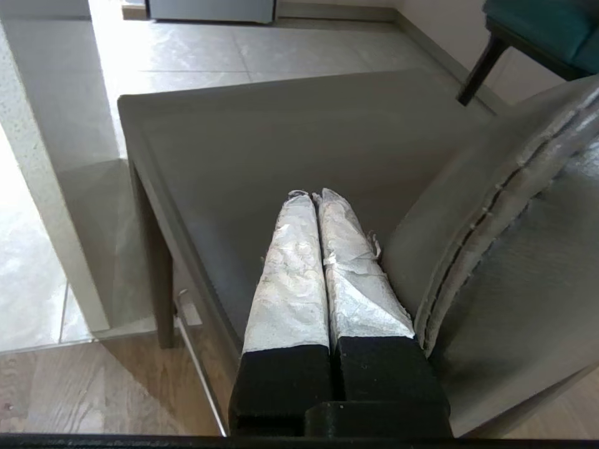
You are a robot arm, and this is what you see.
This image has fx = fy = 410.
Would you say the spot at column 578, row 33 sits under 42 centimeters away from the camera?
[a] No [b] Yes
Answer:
a
